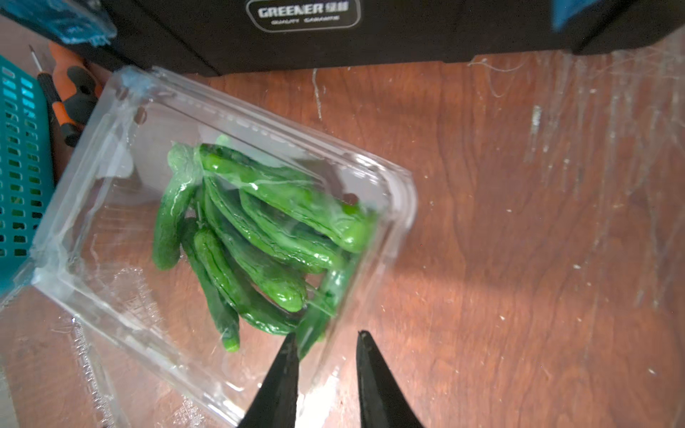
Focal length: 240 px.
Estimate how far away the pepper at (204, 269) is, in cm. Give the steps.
True size: about 9.1 cm
Endpoints: (184, 220), (238, 348)
Apparent size = sqrt((238 - 184)^2 + (348 - 220)^2) = 139 px
Distance from the camera = focal length * true size / apparent size = 240 * 9.1 / 139 = 15.7 cm
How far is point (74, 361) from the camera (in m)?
0.209
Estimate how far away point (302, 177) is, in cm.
14.7
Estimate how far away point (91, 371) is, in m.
0.204
